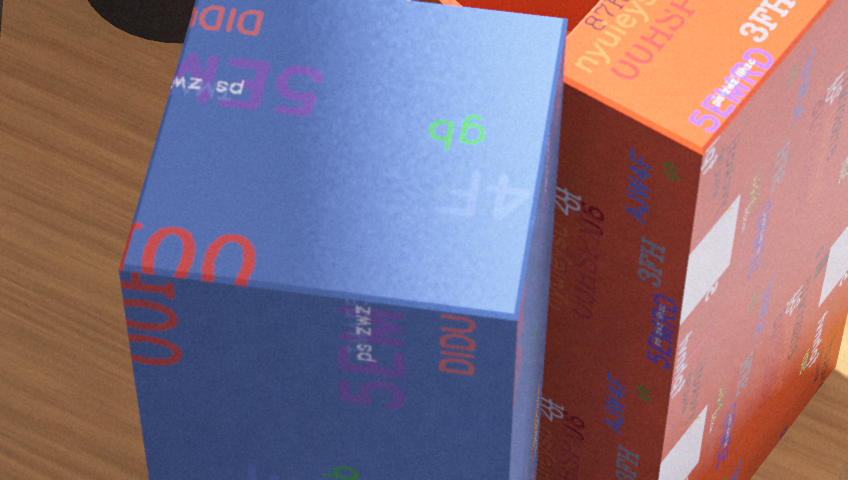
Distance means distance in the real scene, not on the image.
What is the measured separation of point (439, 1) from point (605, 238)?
130 mm

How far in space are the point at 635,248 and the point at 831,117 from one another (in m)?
0.058

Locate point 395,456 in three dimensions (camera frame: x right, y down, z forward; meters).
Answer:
(-0.005, 0.038, 0.465)

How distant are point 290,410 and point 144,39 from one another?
279 mm

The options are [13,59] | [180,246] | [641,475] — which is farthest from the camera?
[13,59]

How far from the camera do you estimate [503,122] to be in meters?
0.453

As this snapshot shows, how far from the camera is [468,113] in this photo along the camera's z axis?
45.4 centimetres

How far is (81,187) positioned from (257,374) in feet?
0.806

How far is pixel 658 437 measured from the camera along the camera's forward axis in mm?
545

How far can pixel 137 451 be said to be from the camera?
2.085 ft

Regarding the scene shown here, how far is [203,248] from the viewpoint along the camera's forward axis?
43.6 cm

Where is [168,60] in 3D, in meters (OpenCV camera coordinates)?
(-0.070, -0.049, 0.714)

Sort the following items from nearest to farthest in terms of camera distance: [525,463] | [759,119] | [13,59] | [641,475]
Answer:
[759,119] → [525,463] → [641,475] → [13,59]

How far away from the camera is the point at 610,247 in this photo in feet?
1.671

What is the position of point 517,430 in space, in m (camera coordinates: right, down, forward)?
(0.017, 0.034, 0.473)

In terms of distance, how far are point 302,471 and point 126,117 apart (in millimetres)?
247

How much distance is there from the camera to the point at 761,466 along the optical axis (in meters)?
0.633

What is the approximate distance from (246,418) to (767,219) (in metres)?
0.126

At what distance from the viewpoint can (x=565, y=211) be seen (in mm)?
510

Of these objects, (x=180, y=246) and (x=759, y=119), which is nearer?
(x=180, y=246)

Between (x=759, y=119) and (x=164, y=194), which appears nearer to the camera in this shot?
(x=164, y=194)

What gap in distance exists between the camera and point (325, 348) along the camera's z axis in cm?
44.2
